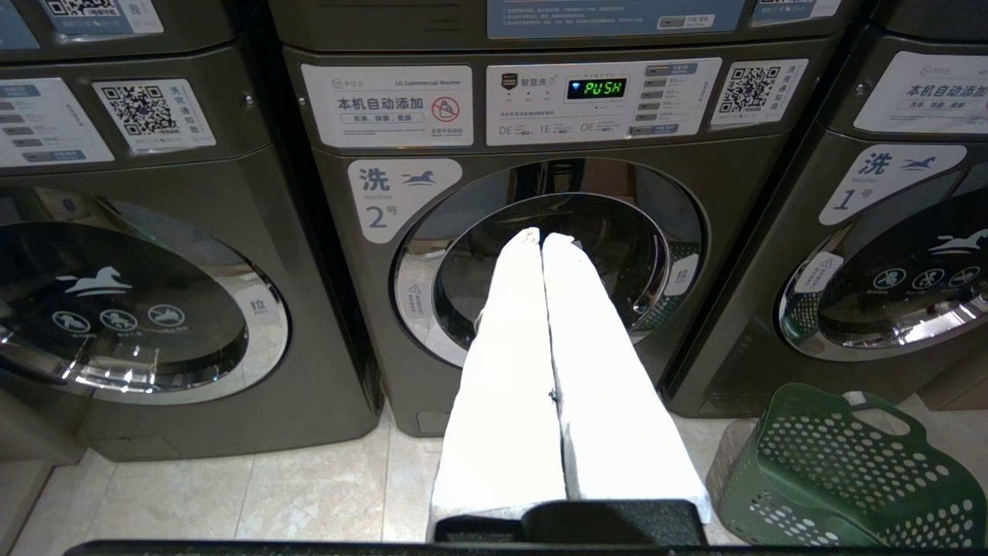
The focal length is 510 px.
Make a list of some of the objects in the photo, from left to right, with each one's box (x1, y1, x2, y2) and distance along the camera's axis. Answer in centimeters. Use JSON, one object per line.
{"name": "gray washing machine", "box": [0, 43, 381, 460], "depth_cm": 81.6}
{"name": "gray washing machine", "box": [272, 2, 837, 436], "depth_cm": 68.5}
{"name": "gray washing machine", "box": [662, 0, 988, 416], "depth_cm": 90.1}
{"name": "green plastic laundry basket", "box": [716, 384, 986, 548], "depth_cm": 118.7}

